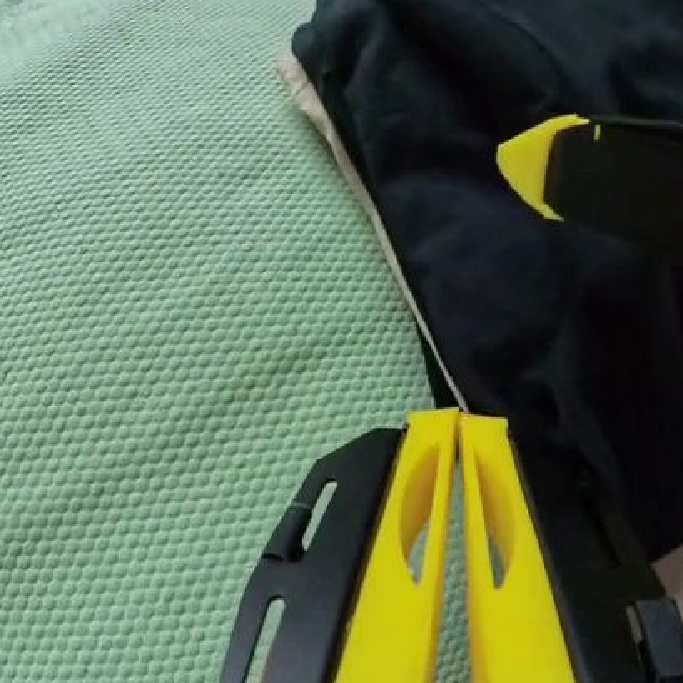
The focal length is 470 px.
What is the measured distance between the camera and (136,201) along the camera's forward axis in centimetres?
28.4

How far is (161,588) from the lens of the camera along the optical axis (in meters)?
0.20

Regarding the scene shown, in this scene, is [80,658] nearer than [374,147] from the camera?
Yes

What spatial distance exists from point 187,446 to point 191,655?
0.321ft

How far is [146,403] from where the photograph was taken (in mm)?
231

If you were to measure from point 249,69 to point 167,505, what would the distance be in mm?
333

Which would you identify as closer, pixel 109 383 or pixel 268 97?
pixel 109 383

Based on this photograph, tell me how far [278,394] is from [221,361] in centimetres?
3.5

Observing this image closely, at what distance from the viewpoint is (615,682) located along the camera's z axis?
0.05 meters

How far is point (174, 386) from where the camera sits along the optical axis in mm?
238

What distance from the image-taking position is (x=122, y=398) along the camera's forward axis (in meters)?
0.23

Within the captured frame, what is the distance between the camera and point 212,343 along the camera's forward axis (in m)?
0.25

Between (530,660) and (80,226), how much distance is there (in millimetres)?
307

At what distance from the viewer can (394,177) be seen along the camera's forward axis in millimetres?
236

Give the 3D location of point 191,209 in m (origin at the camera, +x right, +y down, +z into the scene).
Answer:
(-0.093, -0.082, 0.288)

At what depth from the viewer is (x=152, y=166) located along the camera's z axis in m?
0.30

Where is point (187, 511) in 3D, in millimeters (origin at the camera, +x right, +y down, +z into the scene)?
(-76, 76, 213)

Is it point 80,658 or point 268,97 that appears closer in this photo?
point 80,658

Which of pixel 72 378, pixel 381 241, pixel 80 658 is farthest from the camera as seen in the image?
pixel 381 241

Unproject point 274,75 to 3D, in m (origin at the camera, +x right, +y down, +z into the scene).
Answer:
(-0.063, -0.216, 0.367)

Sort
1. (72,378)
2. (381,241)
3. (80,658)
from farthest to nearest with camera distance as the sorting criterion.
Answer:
(381,241)
(72,378)
(80,658)

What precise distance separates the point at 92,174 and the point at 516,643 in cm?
33.5

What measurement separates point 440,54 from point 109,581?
298 millimetres
